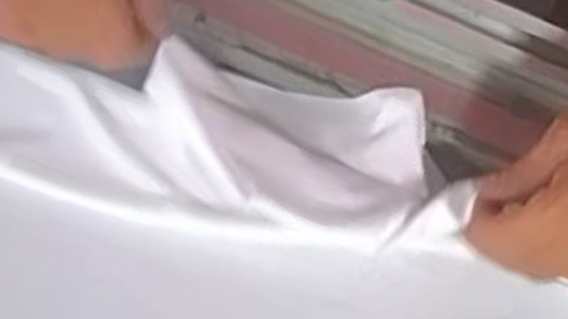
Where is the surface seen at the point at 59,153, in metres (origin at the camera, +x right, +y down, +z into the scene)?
(-0.127, -0.003, 0.558)

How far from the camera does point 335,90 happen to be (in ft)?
1.95

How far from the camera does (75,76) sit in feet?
1.86

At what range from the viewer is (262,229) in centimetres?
55.3

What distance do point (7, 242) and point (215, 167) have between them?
0.12 metres

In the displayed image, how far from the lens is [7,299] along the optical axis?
0.54 metres

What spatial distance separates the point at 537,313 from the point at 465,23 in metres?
0.18

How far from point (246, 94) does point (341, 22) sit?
0.07 meters

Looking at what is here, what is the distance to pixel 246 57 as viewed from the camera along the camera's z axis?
23.44 inches

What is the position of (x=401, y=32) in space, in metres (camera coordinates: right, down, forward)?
(0.071, -0.076, 0.602)

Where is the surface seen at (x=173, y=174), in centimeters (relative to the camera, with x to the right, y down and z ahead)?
(-6.3, 0.8, 56.0)

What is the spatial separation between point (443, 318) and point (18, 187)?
250 millimetres

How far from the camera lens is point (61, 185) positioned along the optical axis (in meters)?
0.55

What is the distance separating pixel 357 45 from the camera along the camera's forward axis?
0.60 meters

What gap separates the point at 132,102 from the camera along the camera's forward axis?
1.868 feet

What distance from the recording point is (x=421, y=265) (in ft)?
1.83

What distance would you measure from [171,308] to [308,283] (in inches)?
3.03

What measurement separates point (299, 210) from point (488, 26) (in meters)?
0.16
